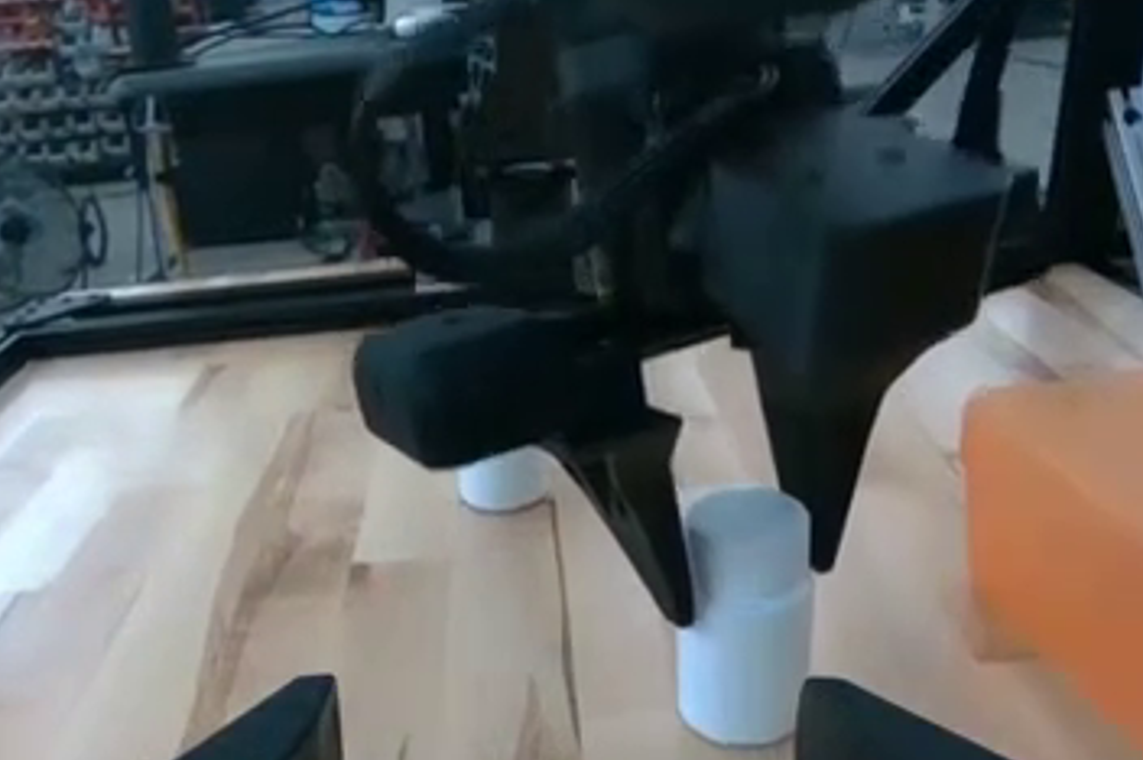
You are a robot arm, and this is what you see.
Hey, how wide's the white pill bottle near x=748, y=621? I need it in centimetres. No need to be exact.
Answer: Approximately 3 centimetres.
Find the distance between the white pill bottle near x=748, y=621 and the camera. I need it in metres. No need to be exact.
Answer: Approximately 0.30 metres.
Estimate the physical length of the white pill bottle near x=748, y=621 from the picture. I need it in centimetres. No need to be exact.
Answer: Approximately 8 centimetres.
